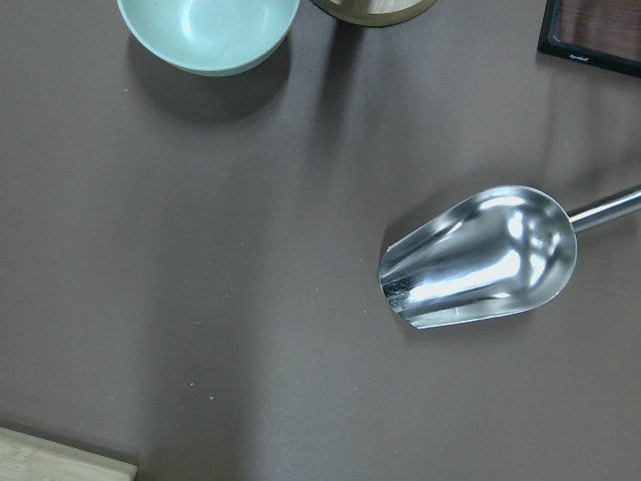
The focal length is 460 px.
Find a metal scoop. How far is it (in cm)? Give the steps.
Location: (497, 255)
Edges: (501, 187), (524, 310)
Apparent size = √((524 - 501)² + (310 - 187)²) = 125 px
Physical size ≈ 9.6 cm
Distance = focal length · physical size / apparent size = 460 · 9.6 / 125 = 35.3 cm
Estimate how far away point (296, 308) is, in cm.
38.1
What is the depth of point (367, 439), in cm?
37.9
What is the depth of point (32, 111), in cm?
37.6
